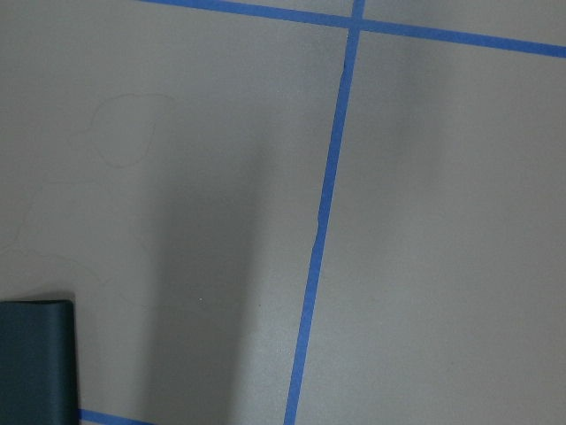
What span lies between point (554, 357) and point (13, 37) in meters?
0.58

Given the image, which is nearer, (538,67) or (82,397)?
(538,67)

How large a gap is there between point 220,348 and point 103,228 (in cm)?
15.6

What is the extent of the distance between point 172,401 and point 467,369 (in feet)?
0.89

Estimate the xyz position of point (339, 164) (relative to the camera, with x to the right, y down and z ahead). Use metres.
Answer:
(0.050, -0.042, 0.368)

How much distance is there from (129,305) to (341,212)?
0.707ft

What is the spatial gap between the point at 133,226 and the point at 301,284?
0.540ft

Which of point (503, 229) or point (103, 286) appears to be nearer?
point (503, 229)

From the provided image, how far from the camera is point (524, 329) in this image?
0.36m

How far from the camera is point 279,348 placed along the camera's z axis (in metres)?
0.37

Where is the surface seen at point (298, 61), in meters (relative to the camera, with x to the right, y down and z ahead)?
(0.014, -0.135, 0.370)

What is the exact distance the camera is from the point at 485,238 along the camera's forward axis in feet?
1.18

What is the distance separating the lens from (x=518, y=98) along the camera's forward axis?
1.174 feet

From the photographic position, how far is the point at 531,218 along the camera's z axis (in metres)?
0.36

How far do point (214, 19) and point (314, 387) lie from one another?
13.72 inches

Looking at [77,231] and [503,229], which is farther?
[77,231]

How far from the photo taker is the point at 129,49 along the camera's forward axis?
0.38 metres

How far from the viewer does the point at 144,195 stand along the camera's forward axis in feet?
1.25

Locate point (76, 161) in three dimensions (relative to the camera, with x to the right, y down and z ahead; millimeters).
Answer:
(-195, -47, 384)

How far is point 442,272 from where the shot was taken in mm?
363

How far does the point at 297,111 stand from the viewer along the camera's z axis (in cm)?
37.0
